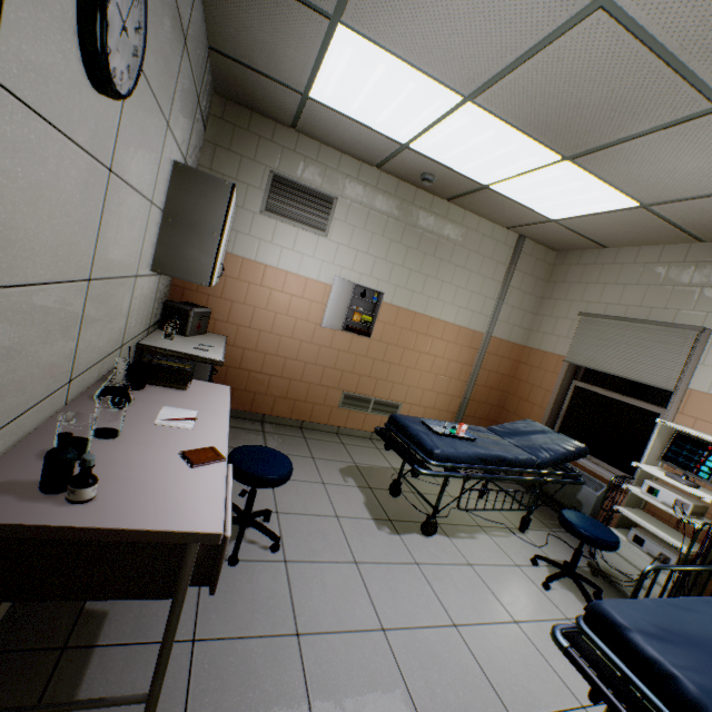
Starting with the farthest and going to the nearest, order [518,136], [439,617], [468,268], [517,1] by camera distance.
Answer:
1. [468,268]
2. [518,136]
3. [439,617]
4. [517,1]

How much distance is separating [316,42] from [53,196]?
2125 mm

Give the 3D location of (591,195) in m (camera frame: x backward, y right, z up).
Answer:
(-3.30, 2.18, 1.49)

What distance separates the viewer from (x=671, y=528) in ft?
9.85

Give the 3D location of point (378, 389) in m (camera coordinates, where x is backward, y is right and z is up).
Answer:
(-4.83, 0.31, -0.46)

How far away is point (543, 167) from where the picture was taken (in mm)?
3100

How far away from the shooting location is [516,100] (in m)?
2.37

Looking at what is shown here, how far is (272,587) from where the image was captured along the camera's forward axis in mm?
2064

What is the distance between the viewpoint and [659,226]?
11.5 feet

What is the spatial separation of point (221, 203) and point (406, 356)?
300cm

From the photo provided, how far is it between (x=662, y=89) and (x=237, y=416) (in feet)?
14.6

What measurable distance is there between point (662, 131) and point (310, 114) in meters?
2.75

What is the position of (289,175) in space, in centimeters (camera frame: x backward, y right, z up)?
(-391, -73, 198)

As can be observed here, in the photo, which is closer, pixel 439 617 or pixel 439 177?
pixel 439 617

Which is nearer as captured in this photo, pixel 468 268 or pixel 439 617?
pixel 439 617

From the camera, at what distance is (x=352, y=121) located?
327 cm

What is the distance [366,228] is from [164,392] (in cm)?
305

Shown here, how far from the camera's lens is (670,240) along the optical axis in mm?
3752

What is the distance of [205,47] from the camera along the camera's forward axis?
8.86 feet

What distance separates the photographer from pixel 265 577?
2119 mm

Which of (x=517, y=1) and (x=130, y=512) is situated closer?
(x=130, y=512)

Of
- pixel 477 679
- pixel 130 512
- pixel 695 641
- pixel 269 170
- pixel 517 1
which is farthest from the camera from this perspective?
pixel 269 170

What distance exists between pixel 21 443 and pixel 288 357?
10.1 ft
